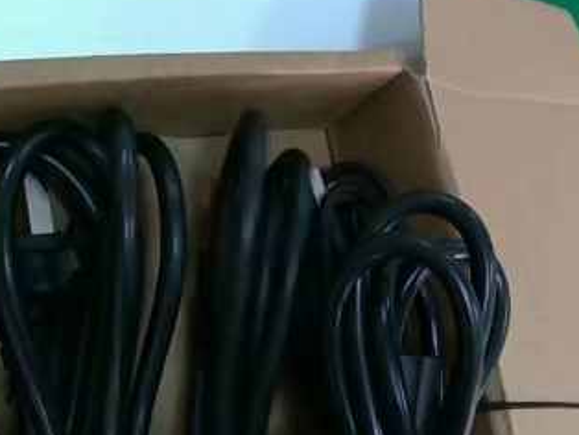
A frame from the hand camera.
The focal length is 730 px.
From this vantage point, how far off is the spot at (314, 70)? 20.1 cm.
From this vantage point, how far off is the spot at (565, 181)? 29.2 cm.
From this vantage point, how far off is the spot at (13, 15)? 22.2 cm.
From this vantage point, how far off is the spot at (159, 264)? 21.2 cm.
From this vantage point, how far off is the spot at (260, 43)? 25.8 cm.
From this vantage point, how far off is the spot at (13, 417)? 19.8 cm.
